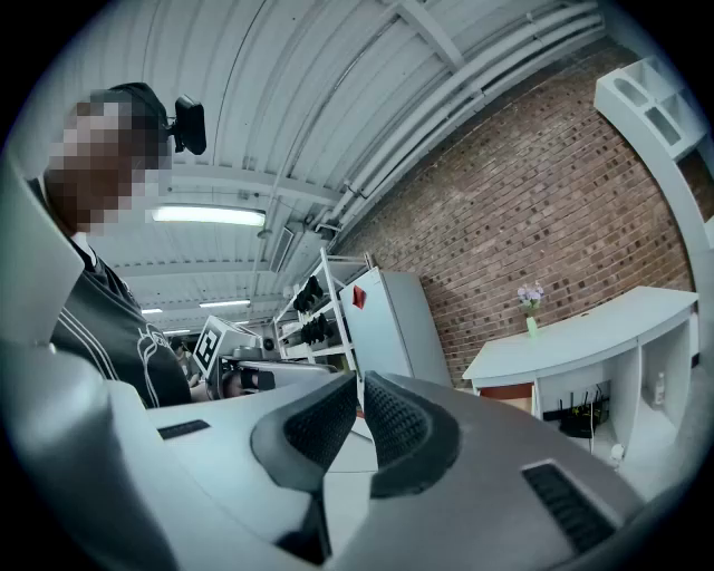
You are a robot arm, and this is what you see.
**Question:** What's the camera depth reading for the surface at column 470, row 352? Give it in m.
**Answer:** 1.25 meters

**Question:** Is the surface at column 264, row 185 or the surface at column 308, row 195 the nearer one?
**Answer:** the surface at column 264, row 185

**Question:** How much larger is the depth of the surface at column 317, row 204 than that of the surface at column 341, row 294? Give it in m.
**Answer:** 0.72 meters

**Question:** Find the distance between the surface at column 475, row 278 and the camera. Give it in m.
**Answer:** 1.23 meters

**Question:** How far do you reckon the surface at column 478, row 258 is from the surface at column 308, row 195? Give it in m.
**Answer:** 1.94 meters

**Question:** If I'm looking through this camera, how far away is the surface at column 478, row 258? Give it in m.
**Answer:** 1.20 meters

